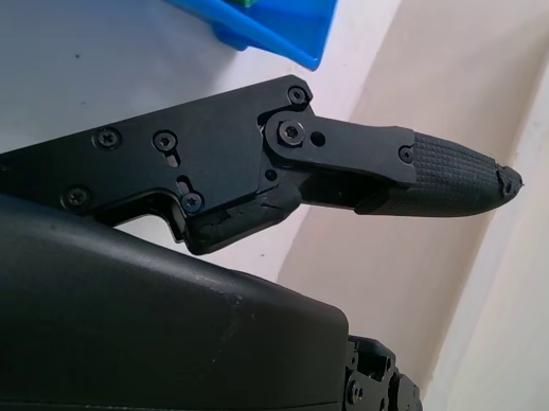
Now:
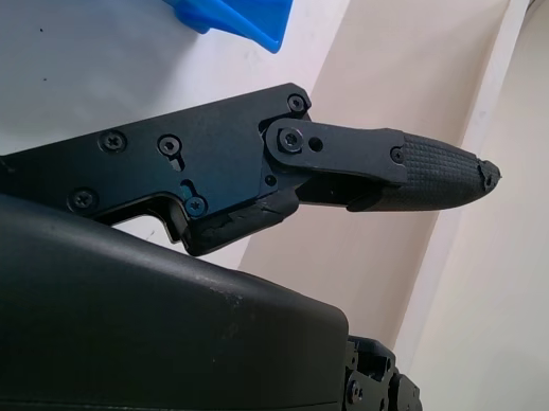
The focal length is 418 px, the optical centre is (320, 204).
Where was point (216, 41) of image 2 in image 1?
[256, 59]
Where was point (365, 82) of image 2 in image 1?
[412, 92]
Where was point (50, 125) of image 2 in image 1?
hidden
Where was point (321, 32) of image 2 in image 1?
[366, 43]
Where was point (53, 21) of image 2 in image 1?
[92, 46]
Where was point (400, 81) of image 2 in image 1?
[449, 91]
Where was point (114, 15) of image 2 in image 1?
[153, 37]
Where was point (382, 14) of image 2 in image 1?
[430, 22]
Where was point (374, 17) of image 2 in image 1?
[423, 25]
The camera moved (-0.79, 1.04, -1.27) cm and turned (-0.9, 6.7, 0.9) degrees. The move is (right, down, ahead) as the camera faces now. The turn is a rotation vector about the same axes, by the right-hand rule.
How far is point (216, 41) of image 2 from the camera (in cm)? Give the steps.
Match in image 1: (256, 59)
Lens distortion: small
Without the rotation = (256, 59) rotated by (0.9, -6.7, -0.9) degrees = (202, 49)
Disparity in x = 202 - 216 = -14 px
Pixels from centre = 202 - 320 = -118 px
Depth = (focal length * move right - pixels from centre * move ahead) / disparity = (418 * (-0.79) - (-118) * (-1.27)) / (-14) = (-330.22 - 149.86) / (-14) = -480.08 / (-14) = 34.3 cm
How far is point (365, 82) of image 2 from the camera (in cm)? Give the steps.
Match in image 1: (412, 92)
Lens distortion: small
Without the rotation = (412, 92) rotated by (0.9, -6.7, -0.9) degrees = (360, 86)
Disparity in x = 360 - 365 = -5 px, too small to triangulate
Depth by eye ≈ 62.4 cm
